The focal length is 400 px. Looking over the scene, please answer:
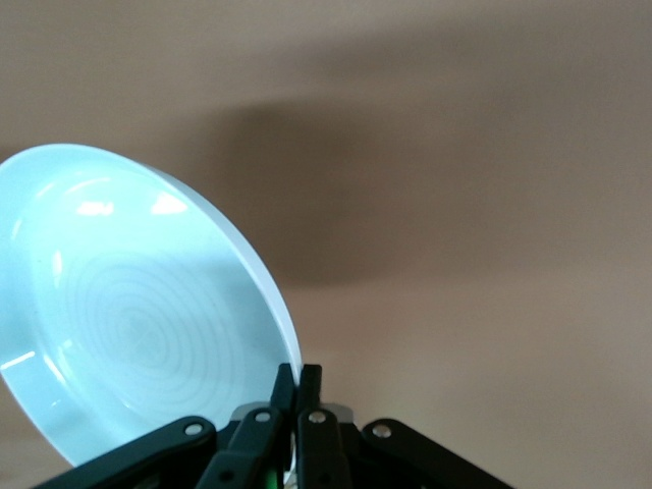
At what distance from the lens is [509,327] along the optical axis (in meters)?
0.461

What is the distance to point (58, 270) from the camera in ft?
0.581

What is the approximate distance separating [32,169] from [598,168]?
41.7 centimetres

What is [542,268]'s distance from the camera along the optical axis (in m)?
0.416

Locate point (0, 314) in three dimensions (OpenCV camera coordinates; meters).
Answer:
(-0.149, 0.031, 0.178)

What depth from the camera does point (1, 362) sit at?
7.10 inches

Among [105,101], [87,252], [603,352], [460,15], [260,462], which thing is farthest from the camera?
[603,352]

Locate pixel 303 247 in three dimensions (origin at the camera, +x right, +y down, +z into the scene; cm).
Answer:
(-2.7, 0.1, 41.8)

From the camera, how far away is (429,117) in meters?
0.341

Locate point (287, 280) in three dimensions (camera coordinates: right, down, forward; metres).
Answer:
(-0.046, 0.039, 0.442)

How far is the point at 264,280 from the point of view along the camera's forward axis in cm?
14.1

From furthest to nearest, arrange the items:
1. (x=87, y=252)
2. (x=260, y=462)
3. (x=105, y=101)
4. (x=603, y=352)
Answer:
(x=603, y=352) > (x=105, y=101) > (x=87, y=252) > (x=260, y=462)

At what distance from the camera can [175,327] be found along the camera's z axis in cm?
17.4

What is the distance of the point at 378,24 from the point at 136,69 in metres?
0.206

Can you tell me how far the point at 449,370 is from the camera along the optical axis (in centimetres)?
50.5

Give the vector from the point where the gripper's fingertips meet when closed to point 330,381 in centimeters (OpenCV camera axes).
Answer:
(1.3, 12.2, 36.4)

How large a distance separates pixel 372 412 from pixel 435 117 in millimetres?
410

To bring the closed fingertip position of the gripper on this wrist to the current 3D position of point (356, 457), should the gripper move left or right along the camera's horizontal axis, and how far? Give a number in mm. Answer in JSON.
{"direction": "right", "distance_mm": 18}

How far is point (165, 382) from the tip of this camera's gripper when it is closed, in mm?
71

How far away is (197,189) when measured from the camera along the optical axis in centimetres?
39.0

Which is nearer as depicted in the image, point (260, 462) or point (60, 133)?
point (260, 462)

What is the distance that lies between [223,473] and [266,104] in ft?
1.014

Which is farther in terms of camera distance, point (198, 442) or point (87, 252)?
point (87, 252)

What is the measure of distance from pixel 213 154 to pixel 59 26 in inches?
6.04

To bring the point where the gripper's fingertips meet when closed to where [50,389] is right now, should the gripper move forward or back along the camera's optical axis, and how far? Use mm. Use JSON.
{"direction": "forward", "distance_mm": 27}

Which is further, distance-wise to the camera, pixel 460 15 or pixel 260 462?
pixel 460 15

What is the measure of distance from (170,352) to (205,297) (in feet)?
0.124
